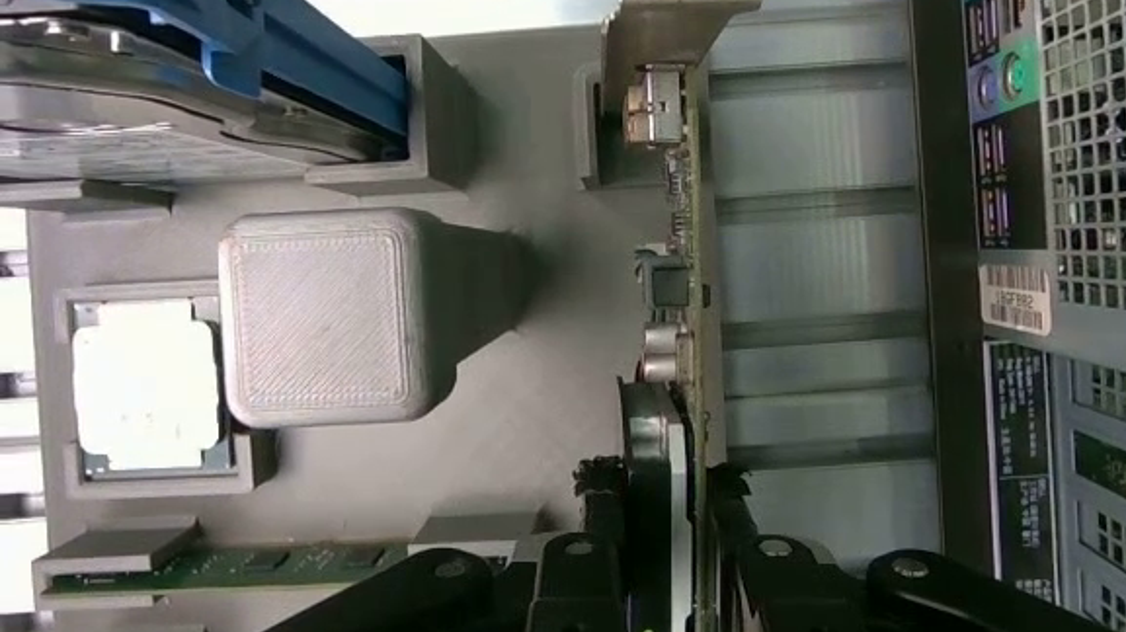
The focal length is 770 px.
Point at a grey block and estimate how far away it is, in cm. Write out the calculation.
Location: (324, 316)
Opposite edges: (375, 210), (384, 423)
Apparent size = sqrt((384 - 375)^2 + (423 - 210)^2) = 213 px
Actual size: about 2.8 cm
Depth = focal length * actual size / apparent size = 770 * 2.8 / 213 = 10.1 cm
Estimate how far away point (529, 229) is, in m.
0.243
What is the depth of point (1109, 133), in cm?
16.3
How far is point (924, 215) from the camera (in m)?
0.229
